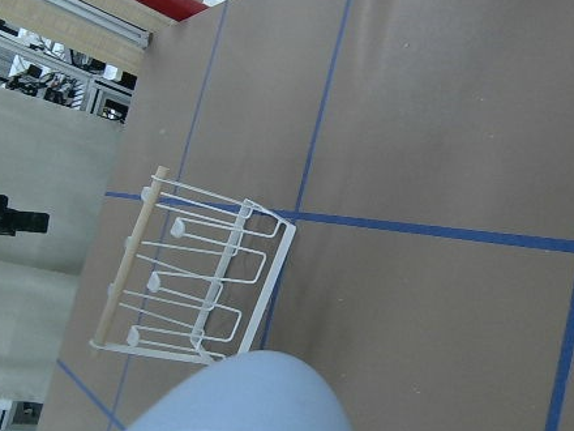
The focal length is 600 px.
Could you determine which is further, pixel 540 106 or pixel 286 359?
pixel 540 106

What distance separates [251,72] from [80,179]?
115.1 cm

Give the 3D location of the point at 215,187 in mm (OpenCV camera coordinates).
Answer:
(-115, -46, 989)

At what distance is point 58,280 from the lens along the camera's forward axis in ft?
6.294

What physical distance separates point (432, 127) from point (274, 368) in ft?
1.635

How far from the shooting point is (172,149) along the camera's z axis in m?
1.179

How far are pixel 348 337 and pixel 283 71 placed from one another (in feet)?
1.444

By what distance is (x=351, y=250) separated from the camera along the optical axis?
0.675 meters

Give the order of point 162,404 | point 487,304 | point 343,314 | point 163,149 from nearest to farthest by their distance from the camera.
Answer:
1. point 162,404
2. point 487,304
3. point 343,314
4. point 163,149

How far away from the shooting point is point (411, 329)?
22.60 inches

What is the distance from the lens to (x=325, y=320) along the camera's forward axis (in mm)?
680

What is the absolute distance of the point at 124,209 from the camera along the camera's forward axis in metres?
1.313

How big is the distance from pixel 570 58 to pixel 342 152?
294 millimetres

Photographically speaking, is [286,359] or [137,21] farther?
[137,21]

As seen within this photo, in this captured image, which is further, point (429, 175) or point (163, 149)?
point (163, 149)

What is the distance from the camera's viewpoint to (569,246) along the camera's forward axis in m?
0.465

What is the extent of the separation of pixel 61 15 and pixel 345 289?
59.02 inches

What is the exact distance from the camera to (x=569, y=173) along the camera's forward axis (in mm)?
481

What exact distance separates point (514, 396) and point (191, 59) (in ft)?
3.138

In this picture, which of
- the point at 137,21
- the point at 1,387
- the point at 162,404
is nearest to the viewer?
the point at 162,404

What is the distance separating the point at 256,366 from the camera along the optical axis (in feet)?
0.548

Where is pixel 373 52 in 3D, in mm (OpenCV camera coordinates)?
(106, -199, 736)

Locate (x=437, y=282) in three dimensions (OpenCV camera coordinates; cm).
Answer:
(14.2, 6.3, 56.2)
